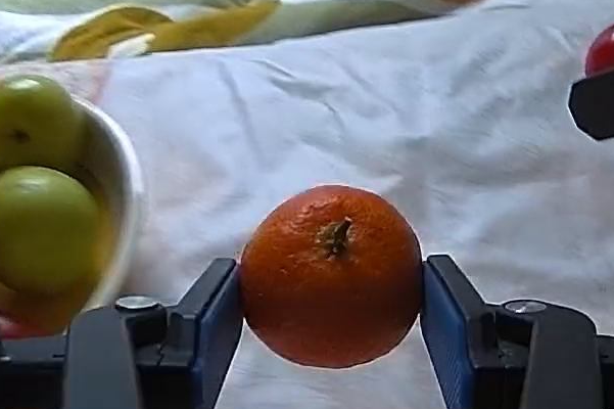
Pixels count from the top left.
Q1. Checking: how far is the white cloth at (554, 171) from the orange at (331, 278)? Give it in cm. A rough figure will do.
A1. Approximately 23 cm.

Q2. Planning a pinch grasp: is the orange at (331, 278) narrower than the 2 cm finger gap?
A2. No

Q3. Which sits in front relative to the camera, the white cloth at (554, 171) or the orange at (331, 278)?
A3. The orange is closest.

